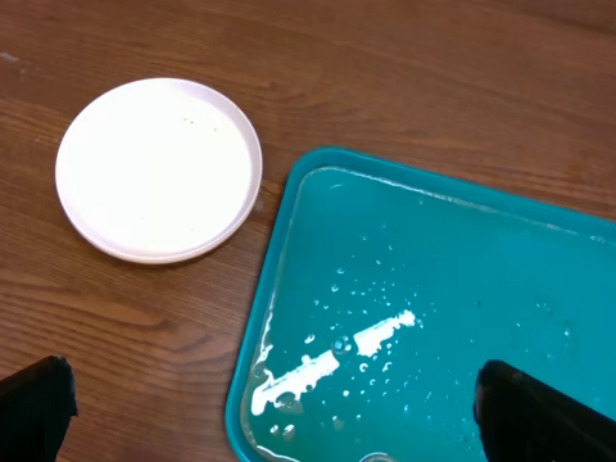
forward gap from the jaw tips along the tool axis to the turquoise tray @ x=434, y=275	26.5 centimetres
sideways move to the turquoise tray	Right: 15.1 centimetres
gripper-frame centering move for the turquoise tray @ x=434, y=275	Right: 15.1 centimetres, then down: 13.8 centimetres
